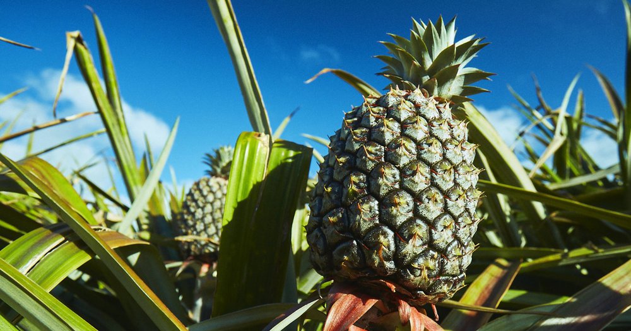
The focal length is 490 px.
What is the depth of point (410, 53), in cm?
46.9
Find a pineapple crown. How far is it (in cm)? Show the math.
Location: (434, 60)
Opposite edges: (376, 57), (492, 74)
Span in pixels = √((492 − 376)² + (74 − 57)²) = 117 px
True span ≈ 11.1 cm
Distance from the camera = focal length × true span / span in pixels = 490 × 11.1 / 117 = 46.5 cm
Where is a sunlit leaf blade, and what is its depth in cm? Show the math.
Location: (258, 220)
Opposite edges: (239, 309), (276, 141)
Span in pixels = √((276 − 239)² + (309 − 141)²) = 172 px
True span ≈ 15.6 cm
Distance from the camera = focal length × true span / span in pixels = 490 × 15.6 / 172 = 44.4 cm
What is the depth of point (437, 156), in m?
0.37
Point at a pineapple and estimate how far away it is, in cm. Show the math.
Location: (402, 176)
Opposite edges: (366, 290), (440, 20)
Span in pixels = √((440 − 366)² + (290 − 20)²) = 280 px
True span ≈ 21.4 cm
Distance from the camera = focal length × true span / span in pixels = 490 × 21.4 / 280 = 37.5 cm
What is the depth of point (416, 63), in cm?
44.0
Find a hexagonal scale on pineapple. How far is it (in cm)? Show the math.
Location: (380, 250)
Opposite edges: (377, 226), (383, 275)
Span in pixels = √((383 − 377)² + (275 − 226)²) = 49 px
True span ≈ 3.6 cm
Distance from the camera = focal length × true span / span in pixels = 490 × 3.6 / 49 = 36.0 cm
